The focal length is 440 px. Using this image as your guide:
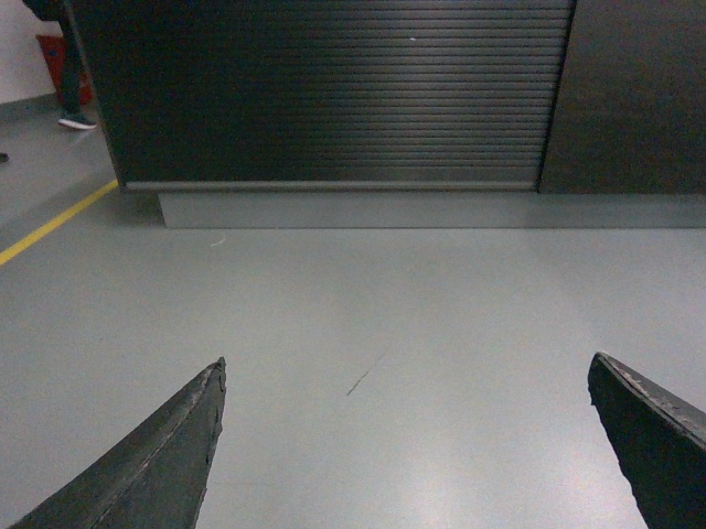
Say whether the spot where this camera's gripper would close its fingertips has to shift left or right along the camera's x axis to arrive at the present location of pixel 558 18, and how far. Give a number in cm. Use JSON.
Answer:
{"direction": "right", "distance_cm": 53.1}

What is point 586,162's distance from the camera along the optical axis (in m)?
1.405

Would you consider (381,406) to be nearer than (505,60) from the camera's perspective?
Yes

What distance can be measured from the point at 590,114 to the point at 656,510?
1.498m

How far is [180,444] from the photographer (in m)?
0.080

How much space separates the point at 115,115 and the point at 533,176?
4.349 ft

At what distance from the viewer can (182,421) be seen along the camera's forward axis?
0.264 ft

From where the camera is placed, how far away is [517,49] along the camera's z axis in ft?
4.125

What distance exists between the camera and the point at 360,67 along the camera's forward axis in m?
1.285

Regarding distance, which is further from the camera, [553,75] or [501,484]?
[553,75]

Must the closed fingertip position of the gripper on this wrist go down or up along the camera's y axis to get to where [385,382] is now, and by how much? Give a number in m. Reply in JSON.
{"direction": "down", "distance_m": 0.217}

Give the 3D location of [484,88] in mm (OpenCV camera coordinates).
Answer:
(364, -550, 1315)

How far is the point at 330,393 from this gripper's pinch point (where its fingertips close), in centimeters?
87.1

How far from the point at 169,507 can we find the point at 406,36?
4.507 feet

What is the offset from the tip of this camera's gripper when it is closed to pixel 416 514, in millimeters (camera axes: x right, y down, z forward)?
(78, 369, 615)

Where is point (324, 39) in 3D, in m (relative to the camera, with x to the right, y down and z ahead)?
(-0.107, -0.664, 1.248)

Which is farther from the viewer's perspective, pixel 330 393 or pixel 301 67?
pixel 301 67

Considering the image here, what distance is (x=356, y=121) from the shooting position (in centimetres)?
136.2

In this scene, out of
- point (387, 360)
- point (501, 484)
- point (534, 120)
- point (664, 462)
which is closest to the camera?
point (664, 462)

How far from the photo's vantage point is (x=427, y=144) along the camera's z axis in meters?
1.394

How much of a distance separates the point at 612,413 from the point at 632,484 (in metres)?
0.013

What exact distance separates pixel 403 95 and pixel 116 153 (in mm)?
911

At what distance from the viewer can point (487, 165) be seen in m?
1.427

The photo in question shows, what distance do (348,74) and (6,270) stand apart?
1.226 meters

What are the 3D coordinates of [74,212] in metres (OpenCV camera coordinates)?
(-1.170, -0.248, 1.787)

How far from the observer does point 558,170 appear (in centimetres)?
141.9

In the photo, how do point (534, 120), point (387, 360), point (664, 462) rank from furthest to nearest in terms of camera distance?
point (534, 120)
point (387, 360)
point (664, 462)
